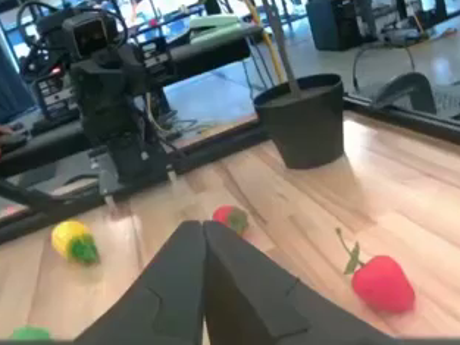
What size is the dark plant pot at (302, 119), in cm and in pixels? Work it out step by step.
True size ≈ 9.2 cm
Edges: (269, 134), (341, 113)
Size in pixels = sqrt((341 - 269)^2 + (134 - 113)^2) = 75 px
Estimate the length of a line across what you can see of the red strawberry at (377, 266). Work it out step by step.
True size ≈ 3.6 cm
Edges: (351, 282), (393, 258)
Size in pixels = sqrt((393 - 351)^2 + (282 - 258)^2) = 48 px
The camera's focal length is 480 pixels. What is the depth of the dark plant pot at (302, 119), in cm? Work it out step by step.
Depth = focal length * true size / size in pixels = 480 * 9.2 / 75 = 58.9 cm
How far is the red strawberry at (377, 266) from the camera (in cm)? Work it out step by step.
Depth = focal length * true size / size in pixels = 480 * 3.6 / 48 = 36.0 cm
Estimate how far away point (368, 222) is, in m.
0.468
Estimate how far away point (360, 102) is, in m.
0.738
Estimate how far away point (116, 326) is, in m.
0.060
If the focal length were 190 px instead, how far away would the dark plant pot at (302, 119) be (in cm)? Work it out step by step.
Depth = focal length * true size / size in pixels = 190 * 9.2 / 75 = 23.3 cm
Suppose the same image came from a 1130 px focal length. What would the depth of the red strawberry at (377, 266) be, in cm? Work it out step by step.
Depth = focal length * true size / size in pixels = 1130 * 3.6 / 48 = 84.8 cm
